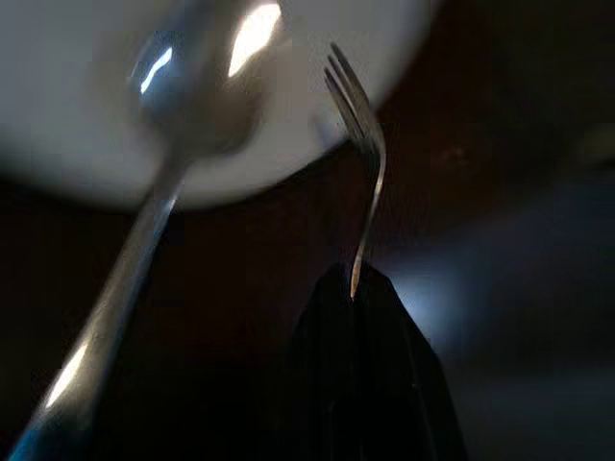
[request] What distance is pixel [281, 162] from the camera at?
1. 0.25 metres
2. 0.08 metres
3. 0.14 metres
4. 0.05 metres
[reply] 3
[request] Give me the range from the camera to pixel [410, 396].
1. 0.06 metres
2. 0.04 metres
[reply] 1
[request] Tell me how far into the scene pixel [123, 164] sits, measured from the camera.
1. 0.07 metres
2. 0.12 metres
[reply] 2
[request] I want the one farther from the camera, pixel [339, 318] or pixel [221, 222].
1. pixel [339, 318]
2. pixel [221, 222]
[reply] 2
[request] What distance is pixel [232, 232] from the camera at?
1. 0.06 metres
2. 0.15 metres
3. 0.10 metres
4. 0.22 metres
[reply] 2
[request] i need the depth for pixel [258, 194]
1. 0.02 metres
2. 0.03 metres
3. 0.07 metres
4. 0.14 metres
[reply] 4
